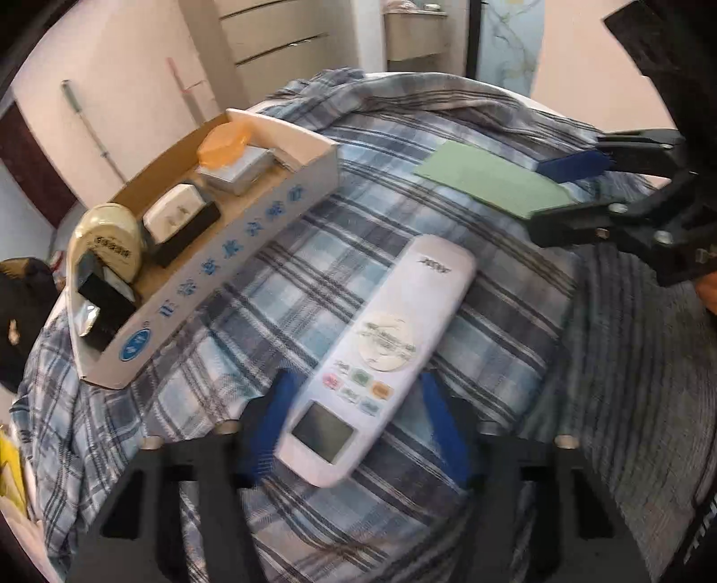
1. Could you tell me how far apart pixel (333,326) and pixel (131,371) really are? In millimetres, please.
147 millimetres
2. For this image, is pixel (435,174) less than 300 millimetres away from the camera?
yes
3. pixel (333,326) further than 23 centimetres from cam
no
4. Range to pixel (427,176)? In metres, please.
0.129 metres
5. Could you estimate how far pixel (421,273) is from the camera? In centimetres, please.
14.1 centimetres
